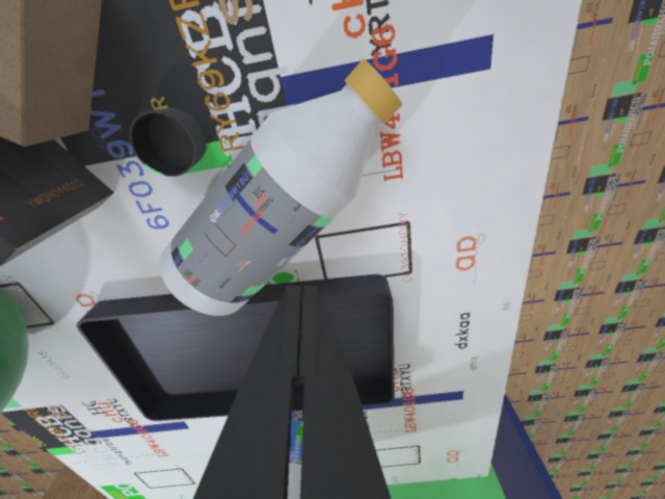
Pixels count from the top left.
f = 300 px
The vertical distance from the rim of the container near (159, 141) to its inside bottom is 2 cm.
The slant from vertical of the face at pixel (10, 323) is 31°.
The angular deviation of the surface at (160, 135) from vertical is 90°.
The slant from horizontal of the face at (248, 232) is 6°.
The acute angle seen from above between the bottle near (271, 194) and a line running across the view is 46°.
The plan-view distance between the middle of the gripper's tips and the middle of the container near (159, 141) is 10 cm.
